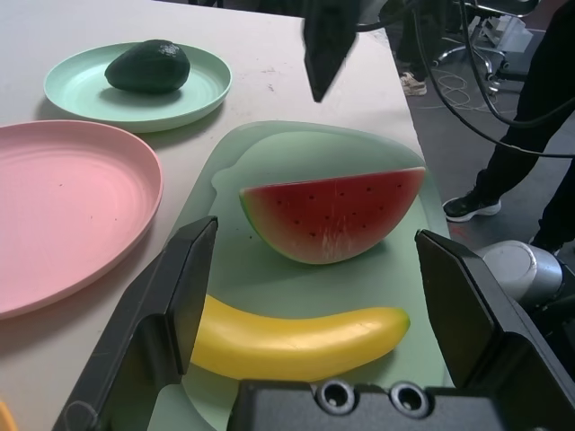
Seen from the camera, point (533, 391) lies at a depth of 74 mm.
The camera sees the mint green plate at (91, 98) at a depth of 373 mm.
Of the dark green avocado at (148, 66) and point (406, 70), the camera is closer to the dark green avocado at (148, 66).
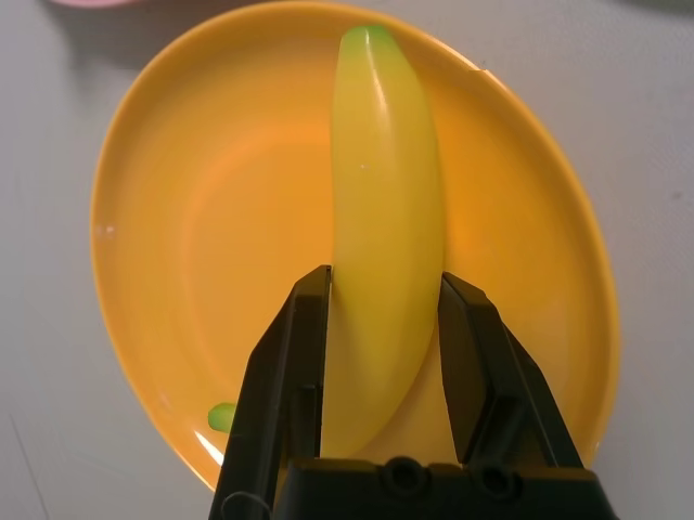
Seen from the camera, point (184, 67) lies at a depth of 147 mm.
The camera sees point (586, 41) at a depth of 104 mm.
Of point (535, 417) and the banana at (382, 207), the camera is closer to point (535, 417).
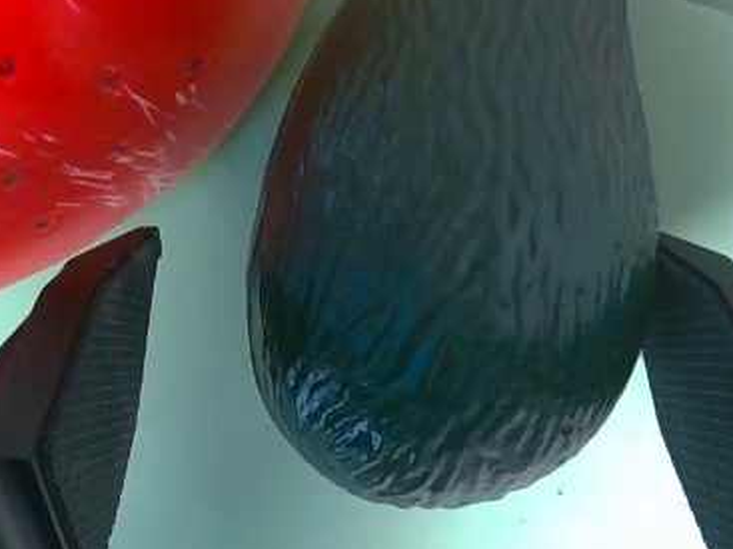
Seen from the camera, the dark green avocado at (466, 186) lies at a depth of 89 mm.
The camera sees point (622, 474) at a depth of 143 mm.
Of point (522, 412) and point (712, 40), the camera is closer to point (522, 412).
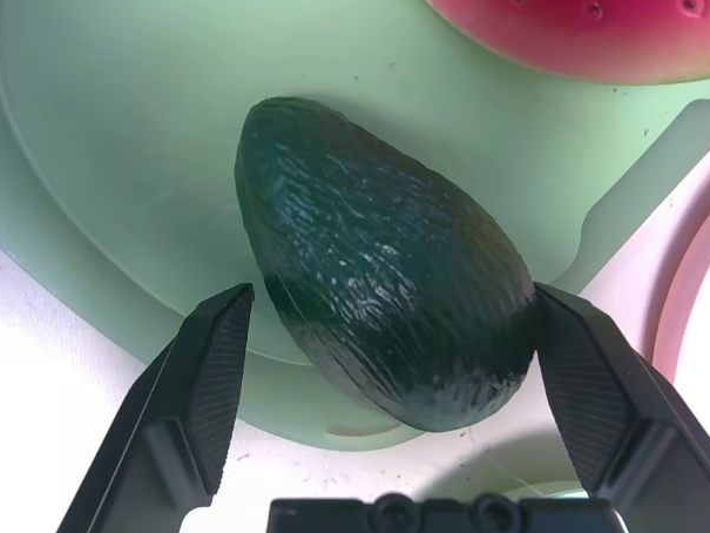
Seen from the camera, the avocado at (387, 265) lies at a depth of 98 mm.
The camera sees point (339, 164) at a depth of 106 mm.
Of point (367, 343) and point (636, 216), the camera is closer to point (367, 343).
